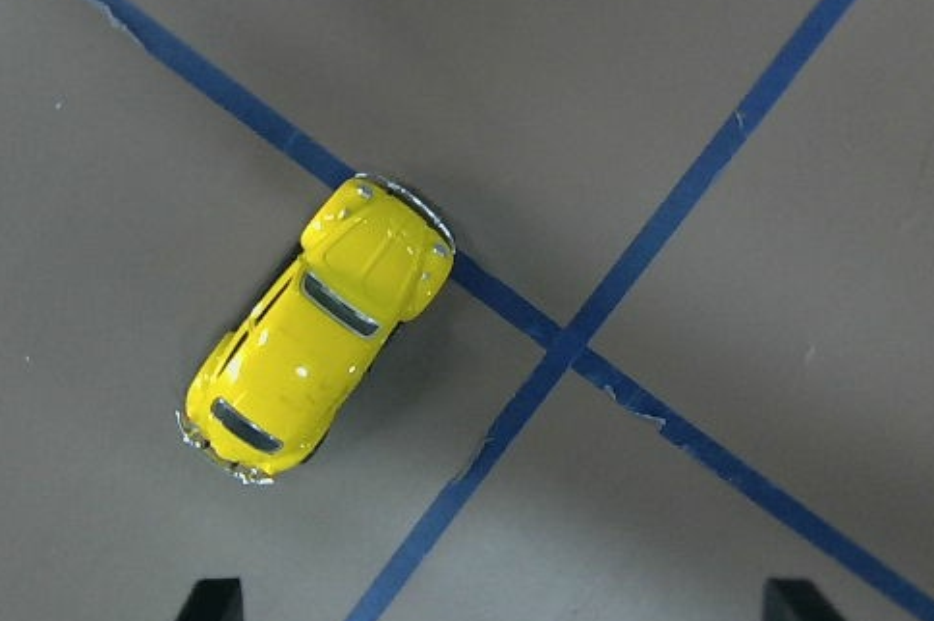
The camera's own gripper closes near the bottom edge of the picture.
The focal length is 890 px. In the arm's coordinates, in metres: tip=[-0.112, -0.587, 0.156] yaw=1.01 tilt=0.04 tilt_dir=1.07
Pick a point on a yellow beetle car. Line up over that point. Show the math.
Yellow beetle car: at (311, 340)
Going straight down, the gripper lands at: (445, 391)
Error right in the picture ≈ -0.044 m
Error up in the picture ≈ 0.027 m
Picture right, in the arm's axes = (cos(yaw), sin(yaw)) = (cos(1.01), sin(1.01)) = (0.532, 0.847)
Picture up, in the arm's axes = (-sin(yaw), cos(yaw)) = (-0.847, 0.532)
Move = error right × picture right + error up × picture up = -0.044 × (0.532, 0.847) + 0.027 × (-0.847, 0.532) = (-0.046, -0.023) m
Goal = tip + move = (-0.112, -0.587) + (-0.046, -0.023) = (-0.158, -0.610) m
Distance to move = √((-0.046)² + (-0.023)²) = 0.051 m
Lined up already (within 0.02 m)? 0.051 ≥ 0.02, so no
